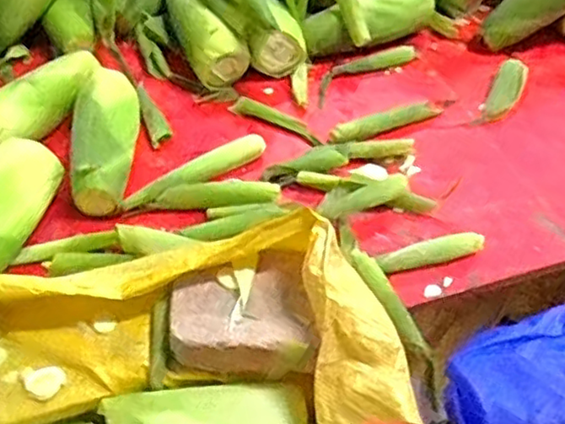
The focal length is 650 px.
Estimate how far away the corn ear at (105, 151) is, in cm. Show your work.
Endpoints: (113, 69), (92, 217)
Physical size ≈ 16.9 cm
Size in the image = sqrt((113 - 92)^2 + (217 - 69)^2) = 149 px
Distance = focal length * physical size / size in the image = 650 * 16.9 / 149 = 73.7 cm
